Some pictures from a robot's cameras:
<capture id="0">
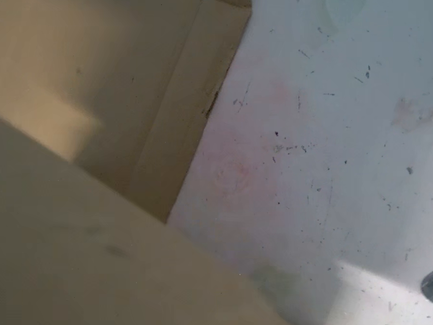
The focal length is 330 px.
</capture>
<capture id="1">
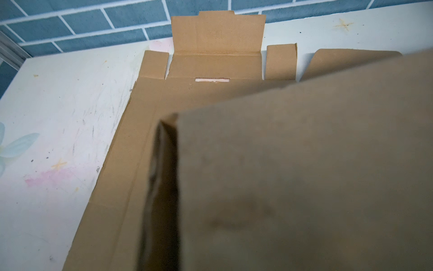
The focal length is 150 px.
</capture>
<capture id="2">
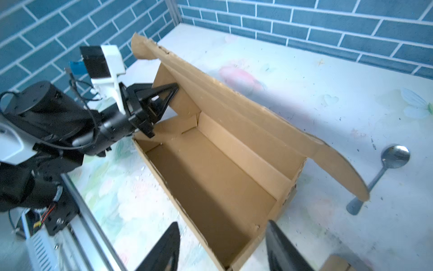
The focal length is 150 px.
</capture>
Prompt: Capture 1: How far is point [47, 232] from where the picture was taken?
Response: Approximately 18.6 cm.

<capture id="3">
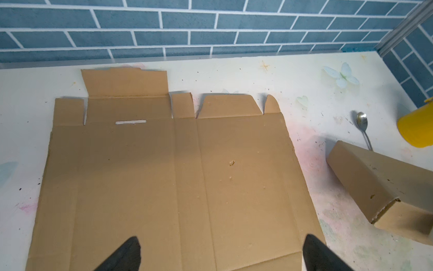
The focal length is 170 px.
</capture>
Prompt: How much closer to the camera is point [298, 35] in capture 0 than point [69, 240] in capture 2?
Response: 7.5 cm.

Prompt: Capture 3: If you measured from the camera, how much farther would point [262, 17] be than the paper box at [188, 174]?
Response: Approximately 11.0 cm.

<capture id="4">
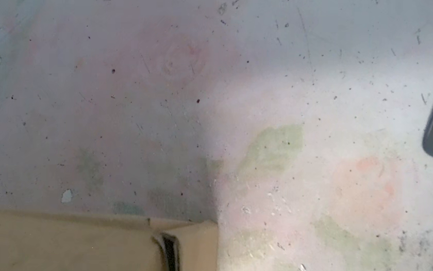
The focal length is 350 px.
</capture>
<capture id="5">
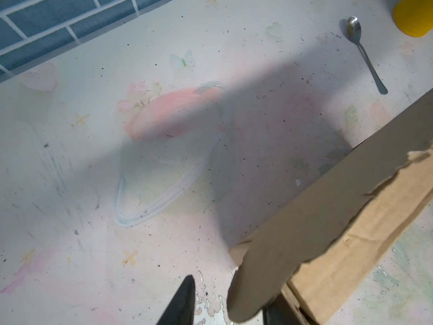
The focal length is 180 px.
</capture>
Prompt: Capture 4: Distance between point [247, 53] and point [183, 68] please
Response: Approximately 4.8 cm.

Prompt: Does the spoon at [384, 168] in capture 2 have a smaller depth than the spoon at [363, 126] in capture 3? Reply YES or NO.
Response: YES.

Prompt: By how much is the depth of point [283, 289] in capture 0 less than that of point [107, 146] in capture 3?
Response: 7.7 cm.

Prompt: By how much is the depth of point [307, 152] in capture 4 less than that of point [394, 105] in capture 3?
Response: 25.8 cm.

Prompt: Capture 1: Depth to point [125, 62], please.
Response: Approximately 29.6 cm.

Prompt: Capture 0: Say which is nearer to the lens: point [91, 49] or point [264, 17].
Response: Point [264, 17].

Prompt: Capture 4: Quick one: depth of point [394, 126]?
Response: Approximately 24.9 cm.

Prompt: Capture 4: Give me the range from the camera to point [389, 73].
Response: Approximately 25.1 cm.

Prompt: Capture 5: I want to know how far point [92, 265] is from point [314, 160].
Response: Approximately 38.5 cm.

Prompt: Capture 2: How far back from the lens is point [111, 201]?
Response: Approximately 37.2 cm.

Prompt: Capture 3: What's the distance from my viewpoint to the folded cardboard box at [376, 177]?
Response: Approximately 26.7 cm.

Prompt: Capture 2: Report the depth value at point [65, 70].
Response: Approximately 19.8 cm.

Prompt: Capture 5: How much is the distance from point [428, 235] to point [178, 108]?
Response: Approximately 48.9 cm.

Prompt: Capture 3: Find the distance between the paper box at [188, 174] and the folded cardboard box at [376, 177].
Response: Approximately 31.2 cm.

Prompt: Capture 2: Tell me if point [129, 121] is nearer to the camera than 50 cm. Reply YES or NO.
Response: YES.

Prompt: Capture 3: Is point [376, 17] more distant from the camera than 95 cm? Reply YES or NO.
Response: NO.

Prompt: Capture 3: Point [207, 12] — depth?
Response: Approximately 39.9 cm.

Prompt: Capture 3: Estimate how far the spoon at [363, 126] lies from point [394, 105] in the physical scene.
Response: Approximately 17.1 cm.

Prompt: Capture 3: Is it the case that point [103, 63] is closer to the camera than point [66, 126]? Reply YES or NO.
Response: NO.

